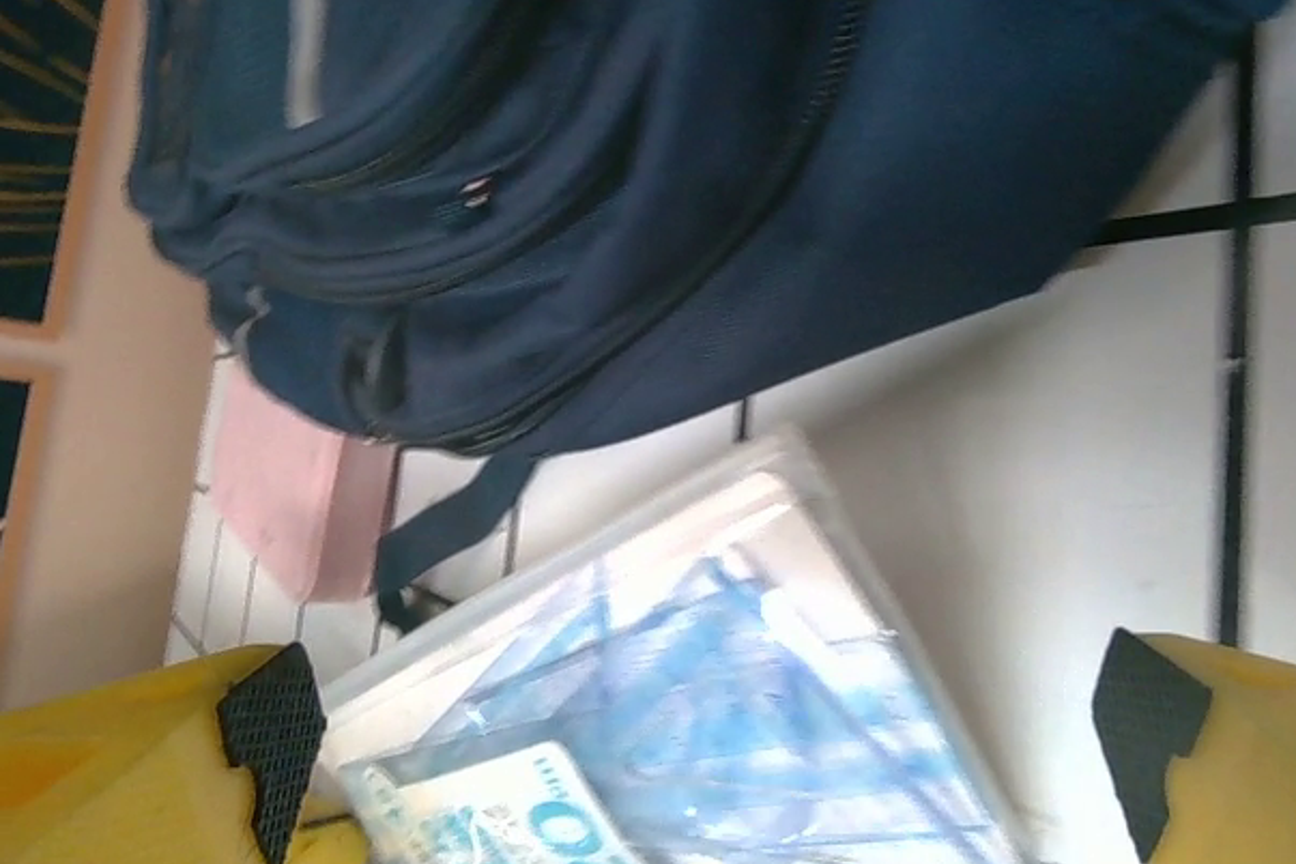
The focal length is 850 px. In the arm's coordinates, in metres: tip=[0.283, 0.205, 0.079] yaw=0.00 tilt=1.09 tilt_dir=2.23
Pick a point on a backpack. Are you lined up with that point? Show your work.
Backpack: at (710, 84)
Going straight down, the gripper lands at: (1032, 667)
Error right in the image ~ 0.004 m
Error up in the image ~ 0.075 m
Image right, in the arm's axes = (cos(yaw), sin(yaw)) = (cos(0.00), sin(0.00)) = (1.000, 0.000)
Image up, in the arm's axes = (-sin(yaw), cos(yaw)) = (0.000, 1.000)
Move = error right * image right + error up * image up = 0.004 * (1.000, 0.000) + 0.075 * (0.000, 1.000) = (0.004, 0.075) m
Goal = tip + move = (0.283, 0.205) + (0.004, 0.075) = (0.287, 0.280) m
Distance to move = sqrt(0.004**2 + 0.075**2) = 0.075 m
Lined up (within 0.02 m)? 0.075 >= 0.02, so no
